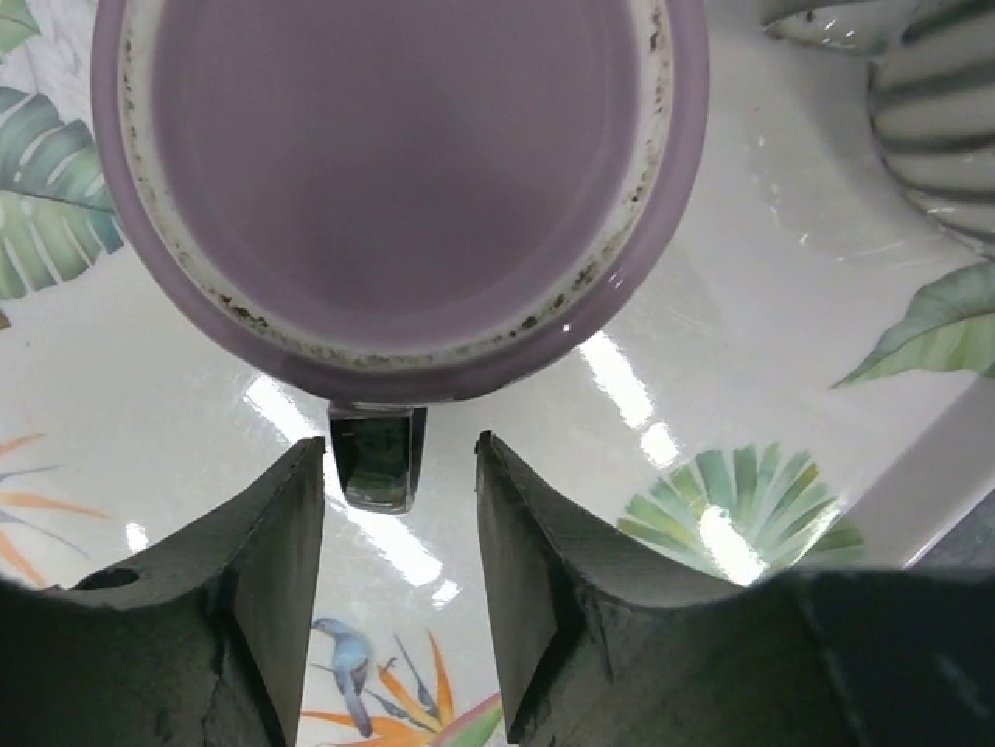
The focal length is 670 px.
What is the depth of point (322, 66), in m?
0.107
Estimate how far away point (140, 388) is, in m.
0.189
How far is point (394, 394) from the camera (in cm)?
11.8
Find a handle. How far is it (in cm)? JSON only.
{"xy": [375, 431], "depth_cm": 13.8}
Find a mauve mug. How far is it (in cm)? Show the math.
Location: (398, 167)
Opposite edges: (140, 256), (658, 256)
Size in the image = 658 - 140 = 518 px
True size ~ 8.9 cm
Distance = focal length * true size / size in the image = 670 * 8.9 / 518 = 11.5 cm
